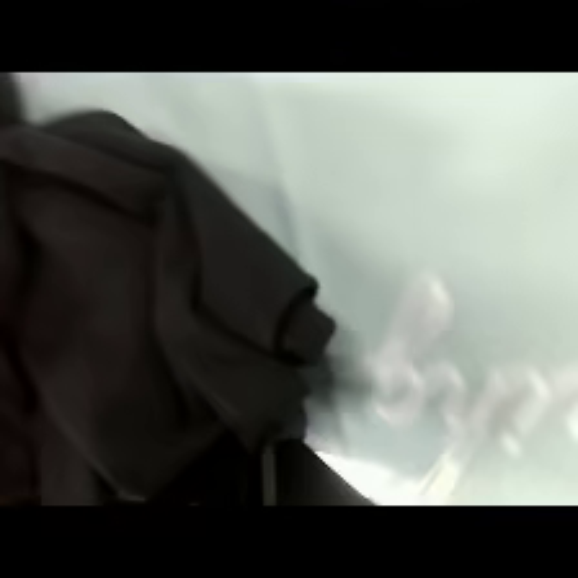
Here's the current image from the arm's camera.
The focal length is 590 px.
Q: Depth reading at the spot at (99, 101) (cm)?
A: 19.7 cm.
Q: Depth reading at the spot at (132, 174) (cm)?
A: 17.6 cm.
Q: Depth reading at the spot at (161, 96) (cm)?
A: 17.6 cm.
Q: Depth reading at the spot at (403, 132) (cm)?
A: 13.1 cm.
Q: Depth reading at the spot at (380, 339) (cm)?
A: 15.8 cm.
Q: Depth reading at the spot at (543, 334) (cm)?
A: 12.8 cm.
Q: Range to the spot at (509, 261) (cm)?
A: 12.7 cm.
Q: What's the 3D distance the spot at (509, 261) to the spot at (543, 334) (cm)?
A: 1.7 cm.
